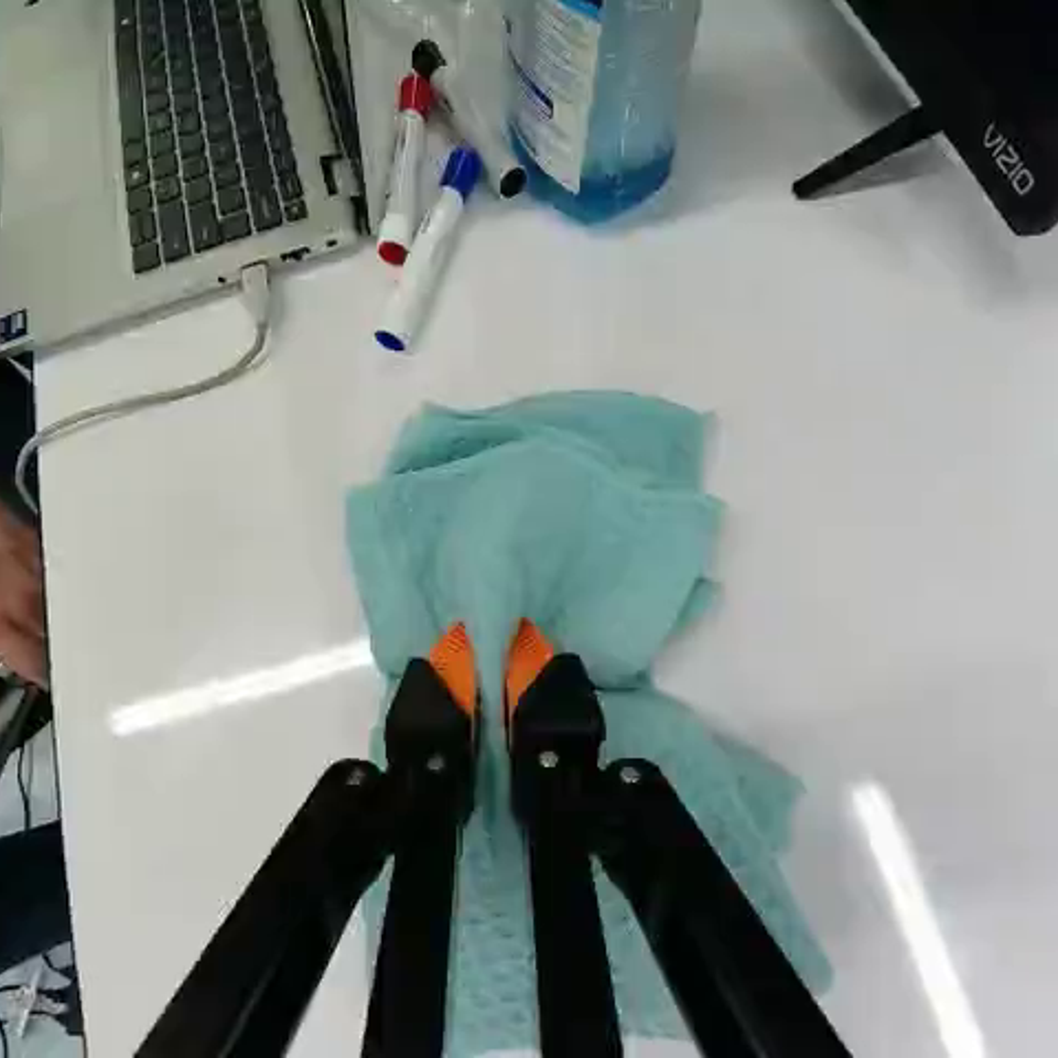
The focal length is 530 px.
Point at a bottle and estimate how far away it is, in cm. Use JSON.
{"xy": [600, 65], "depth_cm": 20.0}
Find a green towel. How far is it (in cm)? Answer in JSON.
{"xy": [556, 508], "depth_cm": 19.0}
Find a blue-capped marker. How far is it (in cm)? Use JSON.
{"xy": [408, 303], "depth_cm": 26.3}
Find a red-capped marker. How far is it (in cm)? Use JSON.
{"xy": [413, 98], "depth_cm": 29.4}
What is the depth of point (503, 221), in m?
0.28
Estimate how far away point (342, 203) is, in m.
0.28
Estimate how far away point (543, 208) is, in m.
0.28
